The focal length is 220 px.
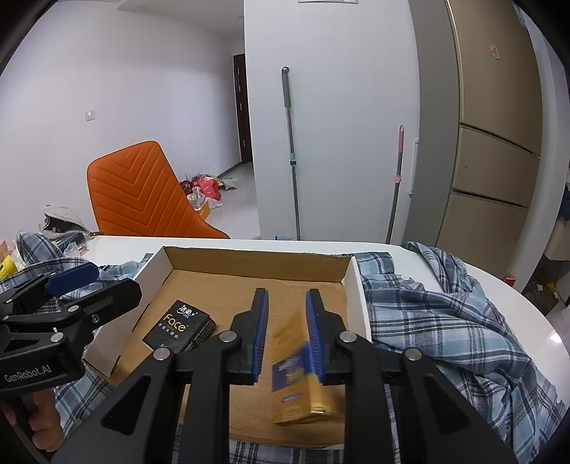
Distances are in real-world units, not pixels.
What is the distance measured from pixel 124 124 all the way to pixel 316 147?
5.671 feet

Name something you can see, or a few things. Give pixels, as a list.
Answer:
- gold-and-blue soft tissue pack (301, 386)

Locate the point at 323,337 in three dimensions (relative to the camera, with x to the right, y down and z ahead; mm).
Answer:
(15, 39, 78)

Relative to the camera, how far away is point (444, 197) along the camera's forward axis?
2.268 ft

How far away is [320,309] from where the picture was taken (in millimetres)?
97

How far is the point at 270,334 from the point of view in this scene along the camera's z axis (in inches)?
7.59

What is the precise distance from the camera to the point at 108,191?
604mm

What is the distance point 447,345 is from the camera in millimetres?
132

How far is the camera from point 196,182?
7.330ft

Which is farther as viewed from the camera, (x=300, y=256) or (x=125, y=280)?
(x=300, y=256)

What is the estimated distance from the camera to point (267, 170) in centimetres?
126.5

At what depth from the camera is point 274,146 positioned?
46.37 inches

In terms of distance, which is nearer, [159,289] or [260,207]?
[159,289]

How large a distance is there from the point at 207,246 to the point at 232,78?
410.3 centimetres

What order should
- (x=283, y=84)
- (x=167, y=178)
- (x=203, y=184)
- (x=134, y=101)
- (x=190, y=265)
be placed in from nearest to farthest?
(x=190, y=265) → (x=167, y=178) → (x=283, y=84) → (x=134, y=101) → (x=203, y=184)

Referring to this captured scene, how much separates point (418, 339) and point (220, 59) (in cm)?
407.9

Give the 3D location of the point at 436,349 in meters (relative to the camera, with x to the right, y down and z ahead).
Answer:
(0.134, 0.098, 0.139)

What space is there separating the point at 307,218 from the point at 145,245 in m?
1.10
